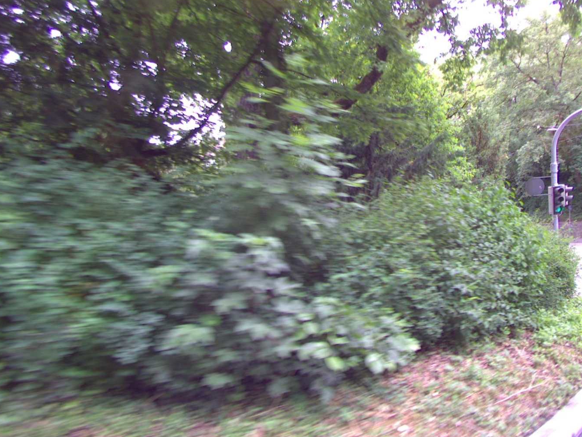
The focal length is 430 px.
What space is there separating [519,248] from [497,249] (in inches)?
11.5

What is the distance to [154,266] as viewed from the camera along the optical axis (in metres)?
2.75

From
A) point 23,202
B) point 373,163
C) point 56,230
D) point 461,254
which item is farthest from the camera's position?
point 373,163

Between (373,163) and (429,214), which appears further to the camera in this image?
(373,163)

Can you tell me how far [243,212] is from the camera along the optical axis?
3317mm

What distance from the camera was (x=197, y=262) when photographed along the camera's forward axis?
2.84 meters

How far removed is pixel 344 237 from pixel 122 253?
7.19 ft

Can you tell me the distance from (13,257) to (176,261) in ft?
3.16

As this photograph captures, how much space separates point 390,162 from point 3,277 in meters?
9.25

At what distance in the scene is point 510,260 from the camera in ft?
19.2

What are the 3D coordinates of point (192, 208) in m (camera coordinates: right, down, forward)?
(-0.73, -0.07, 3.30)

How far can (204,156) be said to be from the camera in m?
7.76

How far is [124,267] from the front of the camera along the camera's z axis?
2759 millimetres

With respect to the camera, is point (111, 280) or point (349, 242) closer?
point (111, 280)

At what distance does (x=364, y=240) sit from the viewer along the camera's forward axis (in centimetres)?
433

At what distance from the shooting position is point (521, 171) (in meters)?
37.9

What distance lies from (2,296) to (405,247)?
3.43m

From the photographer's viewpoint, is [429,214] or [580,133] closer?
[429,214]

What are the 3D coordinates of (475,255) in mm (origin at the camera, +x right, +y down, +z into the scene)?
(2490, 477, 5667)

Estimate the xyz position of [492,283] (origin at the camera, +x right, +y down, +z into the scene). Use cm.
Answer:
(278, 86, 579)

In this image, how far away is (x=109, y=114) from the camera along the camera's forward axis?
16.7 ft

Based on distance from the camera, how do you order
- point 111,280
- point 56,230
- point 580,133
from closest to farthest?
1. point 111,280
2. point 56,230
3. point 580,133

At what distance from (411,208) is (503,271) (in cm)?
183
